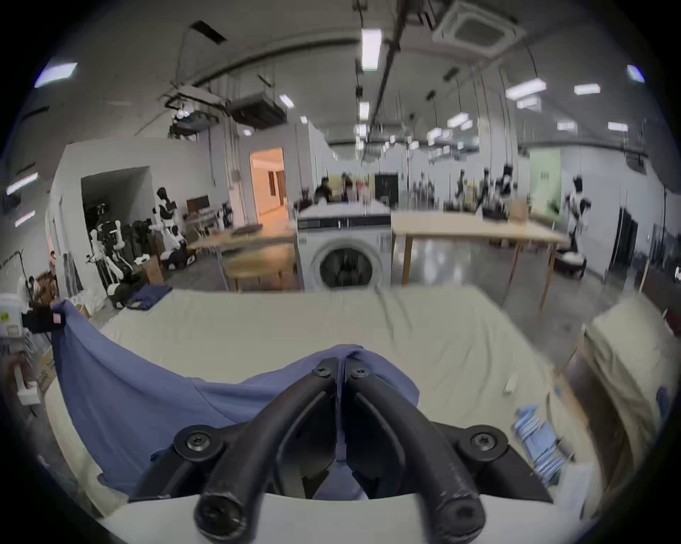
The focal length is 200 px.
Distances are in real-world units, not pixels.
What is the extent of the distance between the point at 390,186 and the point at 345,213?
265.97 inches

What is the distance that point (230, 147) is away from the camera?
4.726 metres

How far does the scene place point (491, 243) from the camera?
3.134 meters

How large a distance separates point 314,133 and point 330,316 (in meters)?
6.774

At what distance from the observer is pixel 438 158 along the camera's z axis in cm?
626.4

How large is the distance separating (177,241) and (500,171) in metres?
8.055

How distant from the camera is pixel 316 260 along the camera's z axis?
1.293 meters

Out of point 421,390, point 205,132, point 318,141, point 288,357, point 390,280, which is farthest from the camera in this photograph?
point 318,141

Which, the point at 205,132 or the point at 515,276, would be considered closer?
the point at 515,276

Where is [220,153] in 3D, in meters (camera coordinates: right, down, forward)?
(-3.531, -3.493, 4.558)

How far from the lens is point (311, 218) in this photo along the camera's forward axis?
1185mm

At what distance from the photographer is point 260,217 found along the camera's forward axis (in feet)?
20.646

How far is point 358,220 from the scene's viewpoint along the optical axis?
116.2 cm

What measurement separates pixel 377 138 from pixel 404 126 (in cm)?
129.5

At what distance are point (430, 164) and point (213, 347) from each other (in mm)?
8191

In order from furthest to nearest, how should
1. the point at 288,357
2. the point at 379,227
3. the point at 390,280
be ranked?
the point at 390,280 → the point at 379,227 → the point at 288,357

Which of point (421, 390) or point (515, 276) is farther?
point (515, 276)

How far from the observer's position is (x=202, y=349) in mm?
553

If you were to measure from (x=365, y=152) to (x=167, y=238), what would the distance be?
23.971ft

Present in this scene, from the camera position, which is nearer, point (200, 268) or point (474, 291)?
point (474, 291)

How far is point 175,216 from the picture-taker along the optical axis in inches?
112.74

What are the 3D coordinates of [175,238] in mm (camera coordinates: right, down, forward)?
(-3044, -612, 2865)

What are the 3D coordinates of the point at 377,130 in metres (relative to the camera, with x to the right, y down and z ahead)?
(1.488, -5.626, 6.671)
